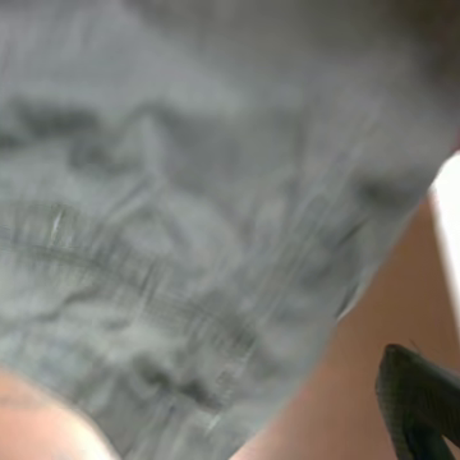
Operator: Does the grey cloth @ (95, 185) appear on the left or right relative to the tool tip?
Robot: Left, I think.
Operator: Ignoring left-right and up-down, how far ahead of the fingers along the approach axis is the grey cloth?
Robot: Roughly 0.152 m.
